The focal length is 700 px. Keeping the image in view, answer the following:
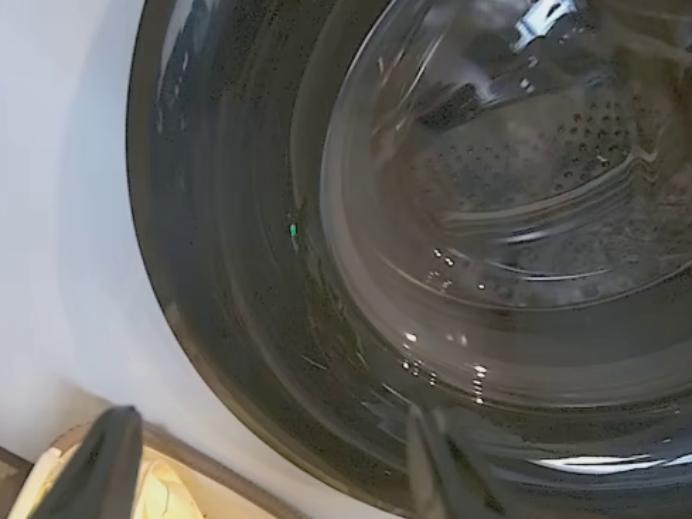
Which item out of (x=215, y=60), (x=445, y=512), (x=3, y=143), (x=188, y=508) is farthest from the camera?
(x=188, y=508)

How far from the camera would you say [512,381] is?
45.9 centimetres

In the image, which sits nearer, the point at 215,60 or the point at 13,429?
the point at 215,60

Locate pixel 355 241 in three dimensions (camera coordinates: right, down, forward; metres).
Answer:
(0.005, -0.010, 0.411)

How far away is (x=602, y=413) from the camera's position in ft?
1.44

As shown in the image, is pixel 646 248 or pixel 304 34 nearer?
pixel 304 34

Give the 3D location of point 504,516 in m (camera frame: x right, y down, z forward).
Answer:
(0.019, 0.030, 0.081)

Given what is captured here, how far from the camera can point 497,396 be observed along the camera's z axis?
450 millimetres

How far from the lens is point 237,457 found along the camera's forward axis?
1.682 ft

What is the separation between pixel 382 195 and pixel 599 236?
0.13 metres

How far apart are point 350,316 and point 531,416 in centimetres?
13.3

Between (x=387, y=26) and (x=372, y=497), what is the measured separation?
0.30 m

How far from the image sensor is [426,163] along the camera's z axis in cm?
39.3

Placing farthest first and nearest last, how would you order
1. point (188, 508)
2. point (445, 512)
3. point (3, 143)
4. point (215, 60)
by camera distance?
point (188, 508) > point (3, 143) > point (215, 60) > point (445, 512)

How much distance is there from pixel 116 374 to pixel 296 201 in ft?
0.65

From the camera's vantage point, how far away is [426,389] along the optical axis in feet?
1.45

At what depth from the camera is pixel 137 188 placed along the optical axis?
35.4 centimetres

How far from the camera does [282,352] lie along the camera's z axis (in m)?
0.41

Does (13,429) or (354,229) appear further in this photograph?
(13,429)

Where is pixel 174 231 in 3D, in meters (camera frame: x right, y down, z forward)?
(-0.091, -0.015, 0.368)

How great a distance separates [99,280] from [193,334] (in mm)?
78

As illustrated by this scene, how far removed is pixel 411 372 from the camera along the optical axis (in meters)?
0.44

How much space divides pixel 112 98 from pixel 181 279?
10.3cm
